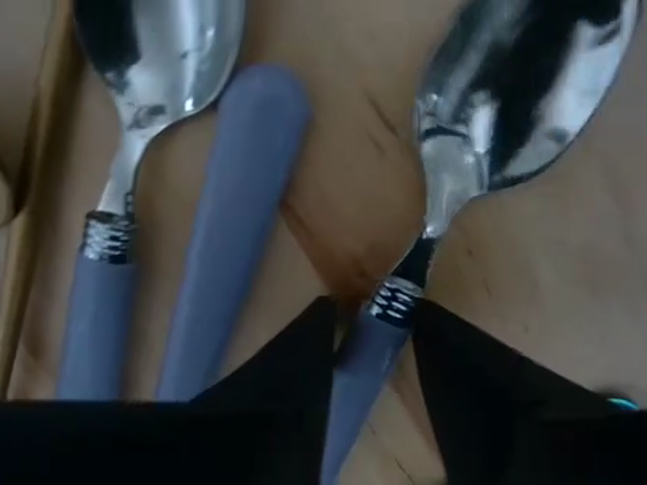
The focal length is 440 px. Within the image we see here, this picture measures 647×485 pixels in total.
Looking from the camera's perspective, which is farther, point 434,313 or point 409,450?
point 409,450

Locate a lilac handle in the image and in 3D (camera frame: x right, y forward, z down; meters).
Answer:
(368, 353), at (0.010, 0.096, 0.024)

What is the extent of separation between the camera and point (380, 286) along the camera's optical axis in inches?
3.72

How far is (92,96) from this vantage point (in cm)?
8.8

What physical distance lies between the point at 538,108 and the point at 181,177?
0.237 feet

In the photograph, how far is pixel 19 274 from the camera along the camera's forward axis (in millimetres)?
98

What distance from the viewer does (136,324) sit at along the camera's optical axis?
0.103m

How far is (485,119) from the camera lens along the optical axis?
82 mm

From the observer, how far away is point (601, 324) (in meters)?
0.102

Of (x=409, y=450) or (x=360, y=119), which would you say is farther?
(x=409, y=450)

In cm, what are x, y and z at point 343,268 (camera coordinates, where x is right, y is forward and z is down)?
(0.4, 9.7, 0.6)

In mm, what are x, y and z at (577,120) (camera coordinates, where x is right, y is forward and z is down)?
(49, 82, -24)

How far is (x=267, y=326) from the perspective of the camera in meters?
0.103

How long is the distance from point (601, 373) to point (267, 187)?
0.095m

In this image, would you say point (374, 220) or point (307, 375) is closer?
point (307, 375)

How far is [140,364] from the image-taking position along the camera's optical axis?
0.106m

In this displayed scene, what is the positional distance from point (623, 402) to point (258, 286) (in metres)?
0.098
